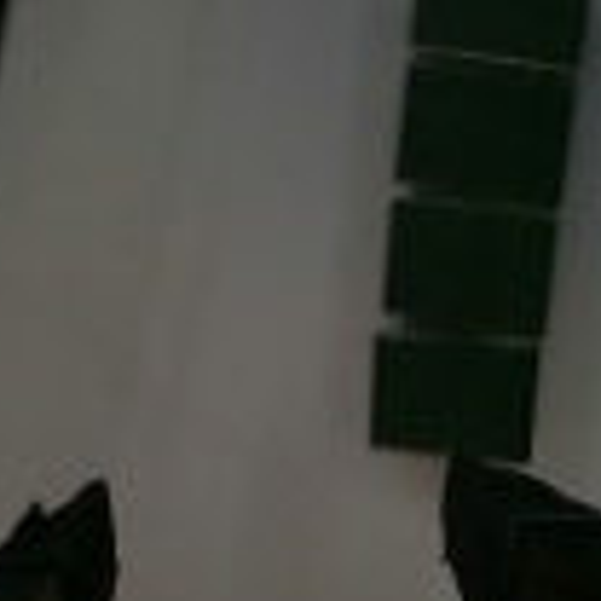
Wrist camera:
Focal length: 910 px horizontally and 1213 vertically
What's the distance from my viewpoint to the point at (x=580, y=234)? Use a full sentence. In camera coordinates, the point at (x=580, y=234) has a depth of 27.4 centimeters.
What depth does the camera see the point at (x=569, y=436) at? Tell me briefly. The depth at the point at (x=569, y=436) is 27.2 centimeters.
How far away from the viewer does the point at (x=332, y=390) sit? Use a full sentence. The range from the camera to the point at (x=332, y=390) is 29.2 centimeters.
How far does the point at (x=540, y=78) lie from the point of view of this shot? Use a full sentence. The camera is separated from the point at (x=540, y=78) by 26.2 centimeters.
Report the depth value at the point at (x=303, y=355). Use a full sentence. The z-distance from the camera to the point at (x=303, y=355) is 29.4 centimeters.
distance camera the point at (x=2, y=470)
Use a full sentence. In this image, the depth of the point at (x=2, y=470) is roughly 32.3 centimeters.
Checking: how far is the point at (x=8, y=8) from my camera right now? Tell me briefly. The depth of the point at (x=8, y=8) is 33.2 centimeters.
Let me check the distance from the point at (x=303, y=355) to the point at (x=569, y=436). Use a full sentence. The point at (x=303, y=355) and the point at (x=569, y=436) are 8.3 centimeters apart.
